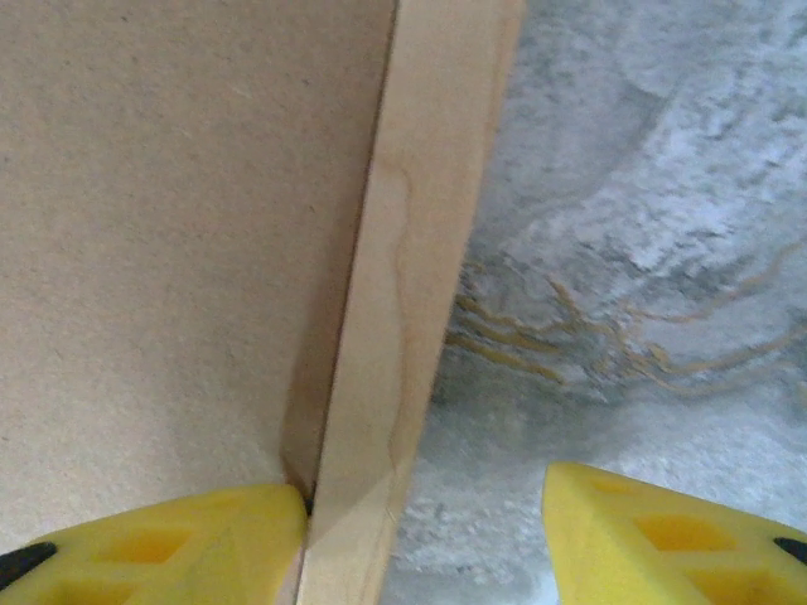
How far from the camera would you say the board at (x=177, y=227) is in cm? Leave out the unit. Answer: 7.9
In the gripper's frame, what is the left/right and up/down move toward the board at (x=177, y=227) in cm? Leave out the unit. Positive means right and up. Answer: [-3.8, 4.9]
